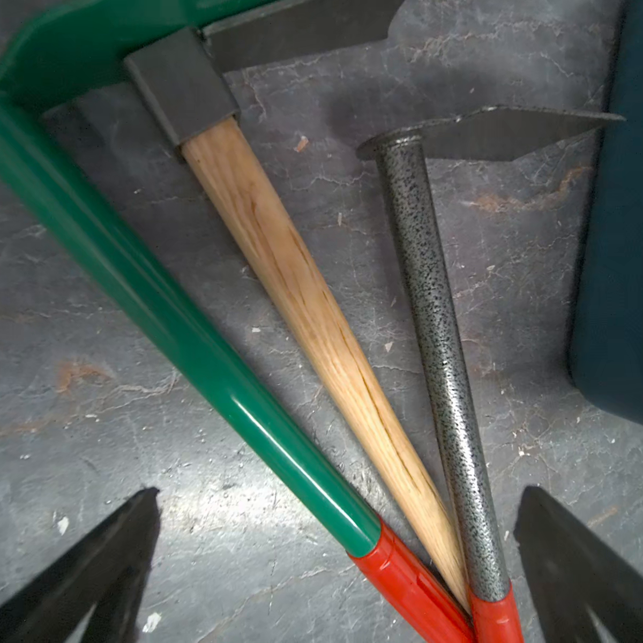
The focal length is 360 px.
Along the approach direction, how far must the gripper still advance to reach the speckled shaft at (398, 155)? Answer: 10.9cm.
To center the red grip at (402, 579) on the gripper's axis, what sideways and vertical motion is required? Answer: Right: 3.5cm, then down: 11.3cm.
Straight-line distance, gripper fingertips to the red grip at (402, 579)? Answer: 12.7cm.
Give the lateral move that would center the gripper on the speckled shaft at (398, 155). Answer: Right: 2.8cm.
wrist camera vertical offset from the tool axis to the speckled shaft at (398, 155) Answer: Up: 7.4cm.
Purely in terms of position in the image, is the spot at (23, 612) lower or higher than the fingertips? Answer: Lower.
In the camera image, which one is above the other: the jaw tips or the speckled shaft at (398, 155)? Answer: The speckled shaft at (398, 155).
